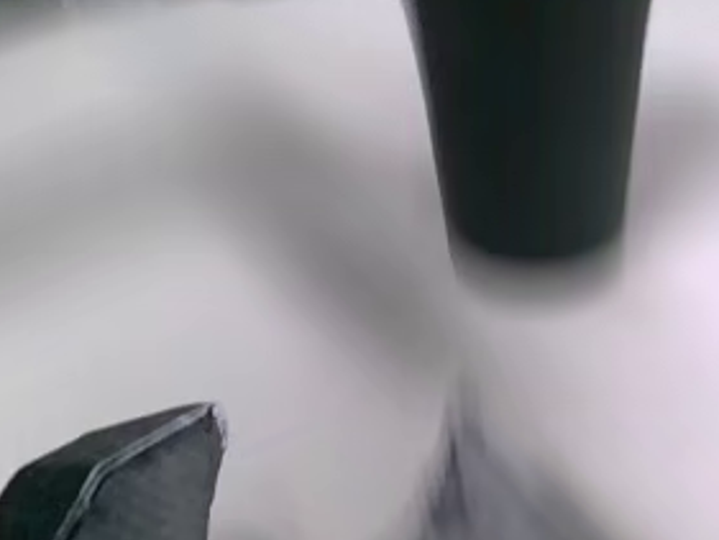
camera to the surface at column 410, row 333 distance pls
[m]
0.302m.
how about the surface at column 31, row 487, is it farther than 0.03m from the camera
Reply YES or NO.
YES.
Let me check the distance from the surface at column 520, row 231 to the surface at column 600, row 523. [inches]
3.9in.
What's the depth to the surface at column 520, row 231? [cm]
30.1cm.
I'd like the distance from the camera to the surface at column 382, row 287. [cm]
32.2cm.
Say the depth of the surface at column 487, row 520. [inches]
9.3in.
